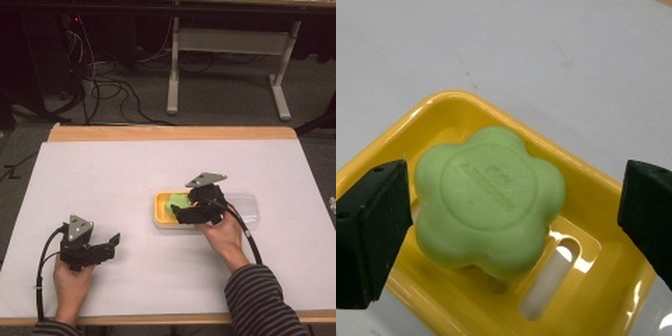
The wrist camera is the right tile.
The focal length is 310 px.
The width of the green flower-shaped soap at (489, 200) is 57 millimeters.
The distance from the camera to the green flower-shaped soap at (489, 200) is 116 millimeters.
